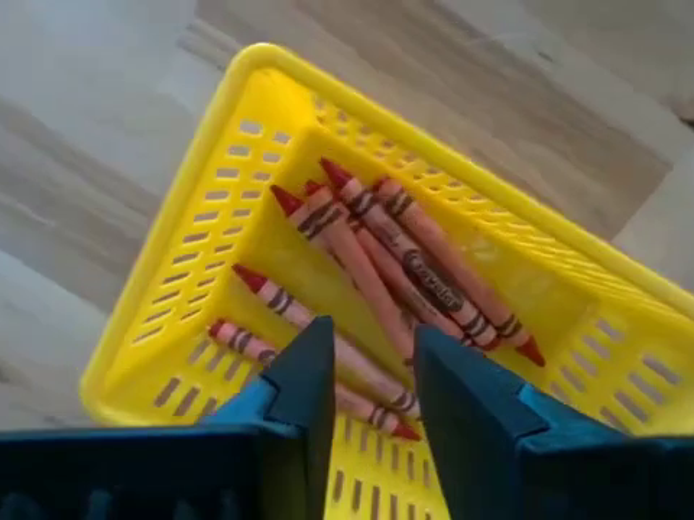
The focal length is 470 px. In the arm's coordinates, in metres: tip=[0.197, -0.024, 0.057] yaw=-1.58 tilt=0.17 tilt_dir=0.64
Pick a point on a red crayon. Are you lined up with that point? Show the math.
Red crayon: at (446, 296)
Spot straight below the gripper: (388, 275)
Offset right in the image: about 0.021 m
Offset up in the image: about -0.007 m
Image right, in the arm's axes = (cos(yaw), sin(yaw)) = (cos(-1.58), sin(-1.58)) = (-0.009, -1.000)
Image up, in the arm's axes = (-sin(yaw), cos(yaw)) = (1.000, -0.009)
Move = offset right * image right + offset up * image up = 0.021 * (-0.009, -1.000) + (-0.007) * (1.000, -0.009) = (-0.007, -0.021) m
Target = tip + move = (0.197, -0.024) + (-0.007, -0.021) = (0.190, -0.045) m
Distance to move = sqrt((-0.007)^2 + (-0.021)^2) = 0.022 m
Lined up (within 0.02 m)? 0.022 >= 0.02, so no
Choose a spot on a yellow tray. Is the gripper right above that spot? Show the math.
Yellow tray: at (655, 361)
Spot straight below the gripper: (388, 275)
Offset right in the image: about 0.081 m
Offset up in the image: about -0.018 m
Image right, in the arm's axes = (cos(yaw), sin(yaw)) = (cos(-1.58), sin(-1.58)) = (-0.009, -1.000)
Image up, in the arm's axes = (-sin(yaw), cos(yaw)) = (1.000, -0.009)
Move = offset right * image right + offset up * image up = 0.081 * (-0.009, -1.000) + (-0.018) * (1.000, -0.009) = (-0.019, -0.081) m
Target = tip + move = (0.197, -0.024) + (-0.019, -0.081) = (0.178, -0.105) m
Distance to move = sqrt((-0.019)^2 + (-0.081)^2) = 0.083 m
Lined up (within 0.02 m)? 0.083 >= 0.02, so no
